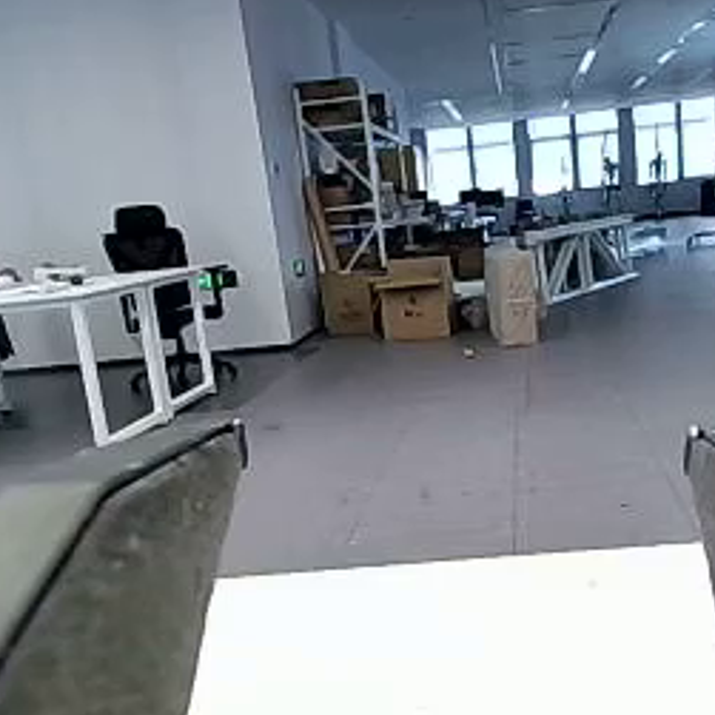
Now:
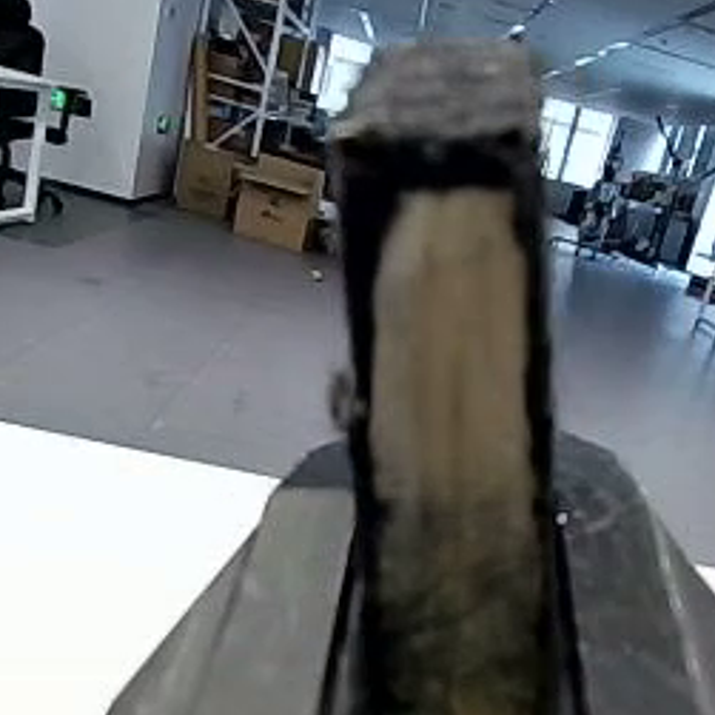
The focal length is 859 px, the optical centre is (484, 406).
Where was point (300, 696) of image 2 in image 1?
on the gripper
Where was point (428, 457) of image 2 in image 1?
moved
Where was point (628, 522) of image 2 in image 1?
on the gripper
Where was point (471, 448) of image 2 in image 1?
moved
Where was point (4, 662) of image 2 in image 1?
out of view
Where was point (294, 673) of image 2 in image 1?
on the gripper
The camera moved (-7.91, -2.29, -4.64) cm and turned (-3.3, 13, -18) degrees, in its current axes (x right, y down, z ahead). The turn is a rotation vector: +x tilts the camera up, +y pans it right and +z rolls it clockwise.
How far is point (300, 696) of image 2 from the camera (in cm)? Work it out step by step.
Match in image 1: it moves with the camera, so can't triangulate
Depth ≈ 5.9 cm
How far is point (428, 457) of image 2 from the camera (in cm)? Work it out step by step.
Match in image 1: it moved, so can't triangulate
Depth ≈ 6.2 cm
